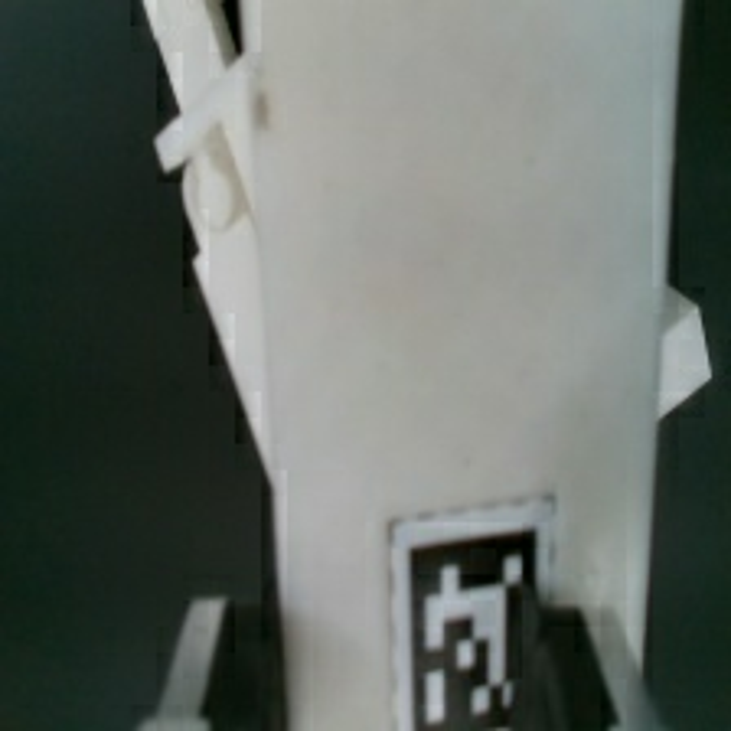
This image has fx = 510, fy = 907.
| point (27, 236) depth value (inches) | 9.2 |
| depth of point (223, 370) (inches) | 9.7 |
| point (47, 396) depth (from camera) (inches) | 9.7 |
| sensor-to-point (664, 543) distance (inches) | 10.6 |
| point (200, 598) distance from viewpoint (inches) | 10.5 |
